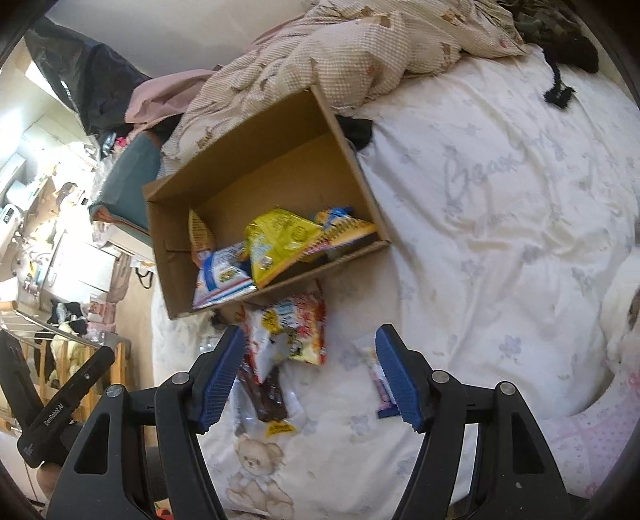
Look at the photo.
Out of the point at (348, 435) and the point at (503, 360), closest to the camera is the point at (503, 360).
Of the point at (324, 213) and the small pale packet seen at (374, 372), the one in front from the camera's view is the small pale packet seen at (374, 372).
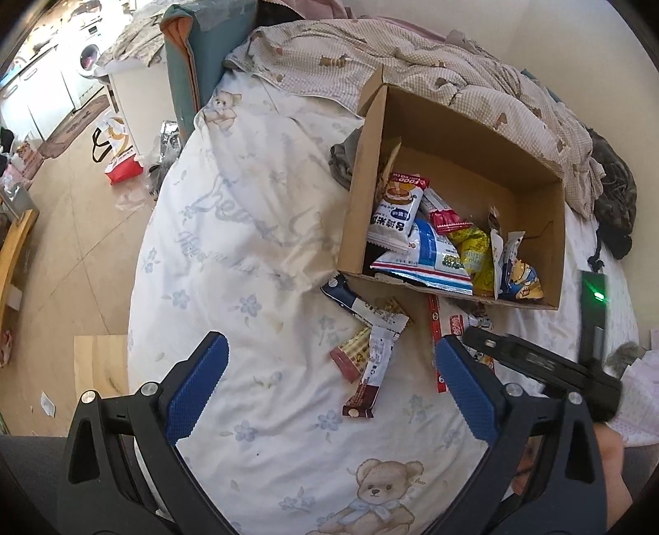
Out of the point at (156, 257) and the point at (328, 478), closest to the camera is the point at (328, 478).
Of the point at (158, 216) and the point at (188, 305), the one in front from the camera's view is the point at (188, 305).
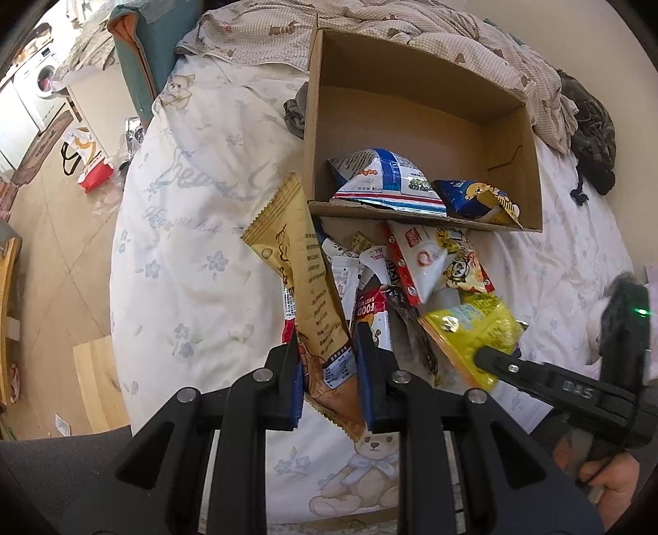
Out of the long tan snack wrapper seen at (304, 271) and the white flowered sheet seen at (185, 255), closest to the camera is the long tan snack wrapper.
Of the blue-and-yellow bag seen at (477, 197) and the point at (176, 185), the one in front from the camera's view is the blue-and-yellow bag seen at (477, 197).
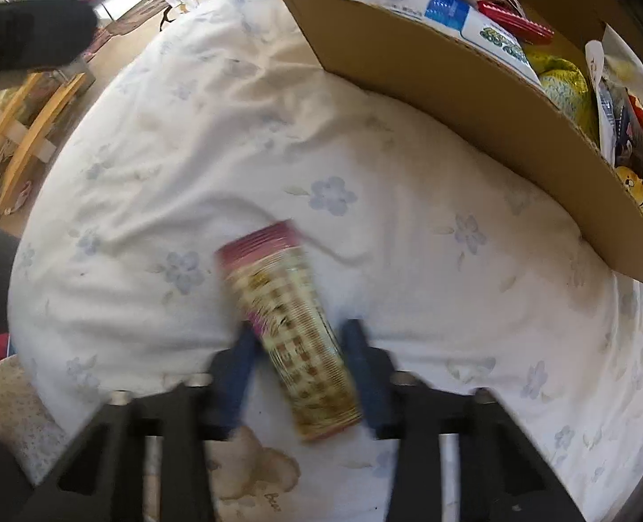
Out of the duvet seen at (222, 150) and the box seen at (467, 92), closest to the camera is the box.
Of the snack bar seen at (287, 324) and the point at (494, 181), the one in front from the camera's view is the snack bar seen at (287, 324).
